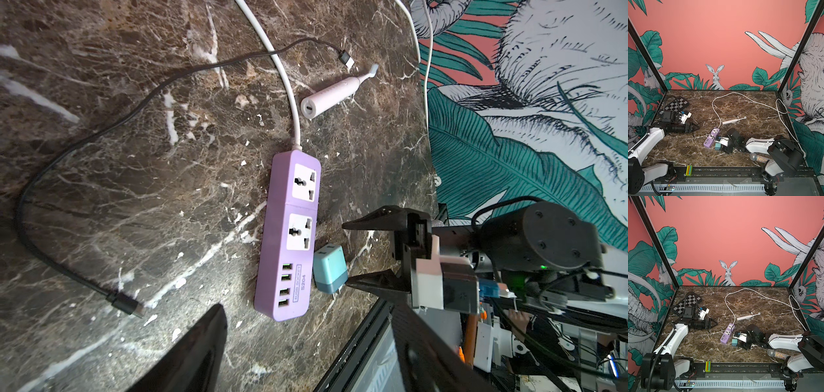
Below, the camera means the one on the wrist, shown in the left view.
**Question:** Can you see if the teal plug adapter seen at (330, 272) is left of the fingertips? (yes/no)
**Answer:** No.

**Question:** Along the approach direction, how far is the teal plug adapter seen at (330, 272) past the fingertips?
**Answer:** 128 millimeters.

